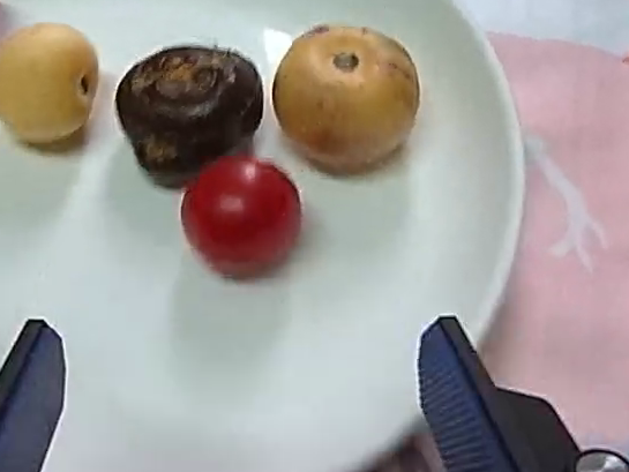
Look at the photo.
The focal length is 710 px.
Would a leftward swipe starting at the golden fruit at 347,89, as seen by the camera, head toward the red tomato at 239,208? Yes
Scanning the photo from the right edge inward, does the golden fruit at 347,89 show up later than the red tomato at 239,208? No
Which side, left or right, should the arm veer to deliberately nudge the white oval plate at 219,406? Left
